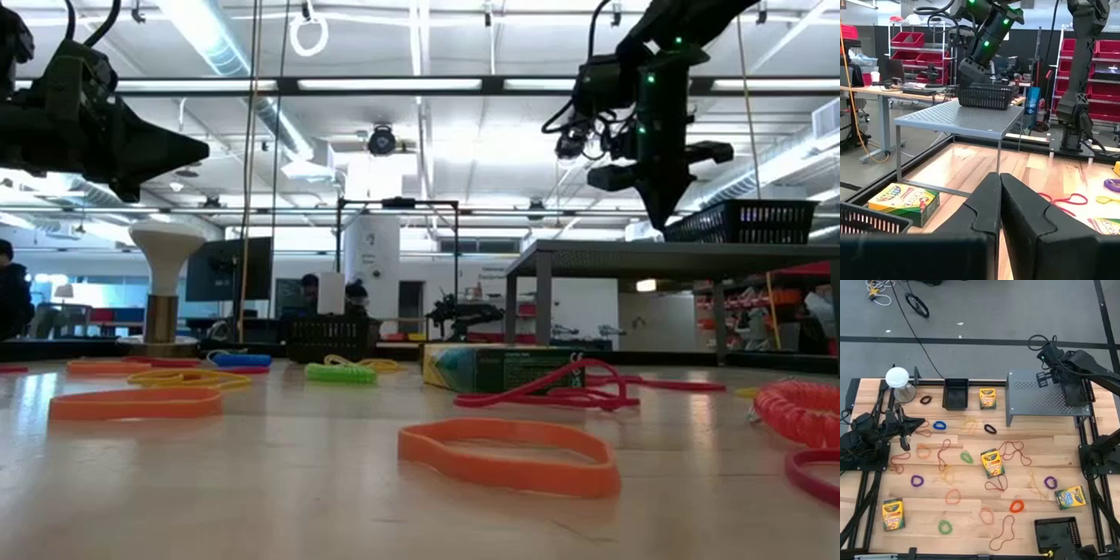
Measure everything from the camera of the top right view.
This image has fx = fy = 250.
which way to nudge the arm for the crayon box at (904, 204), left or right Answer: Left.
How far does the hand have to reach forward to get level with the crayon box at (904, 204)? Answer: 248 mm.
